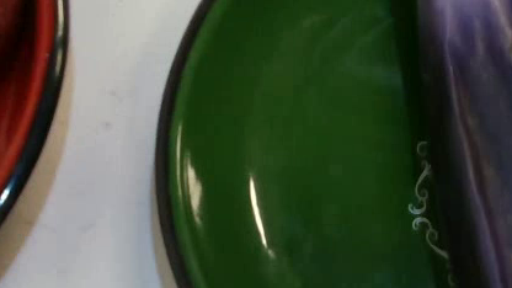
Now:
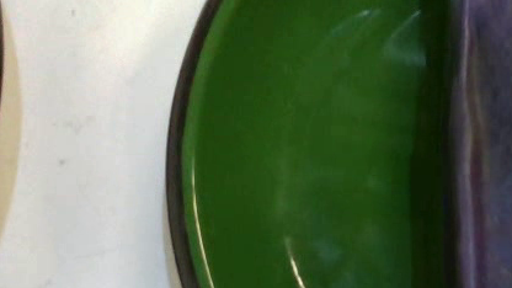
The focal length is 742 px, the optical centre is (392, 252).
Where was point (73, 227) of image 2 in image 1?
[112, 189]
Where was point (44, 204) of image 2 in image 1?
[88, 169]
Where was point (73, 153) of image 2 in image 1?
[113, 128]
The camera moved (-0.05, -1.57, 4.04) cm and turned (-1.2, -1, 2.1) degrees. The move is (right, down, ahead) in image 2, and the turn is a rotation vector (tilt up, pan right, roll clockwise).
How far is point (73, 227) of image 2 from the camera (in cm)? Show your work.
Match in image 1: (112, 189)
Lens distortion: small
Without the rotation = (112, 189) rotated by (1.2, 1, -2.1) degrees = (124, 184)
Parallax in x = 124 - 73 = 51 px
Pixels from centre = 124 - 392 = -268 px
Depth = (focal length * move right - pixels from centre * move ahead) / parallax = (742 * (-0.05) - (-268) * 4.04) / 51 = (-37.1 - (-1082.72)) / 51 = 1045.62 / 51 = 20.5 cm
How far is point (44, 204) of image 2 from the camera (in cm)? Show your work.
Match in image 1: (88, 169)
Lens distortion: too large to triangulate
Estimated depth ~ 21.1 cm
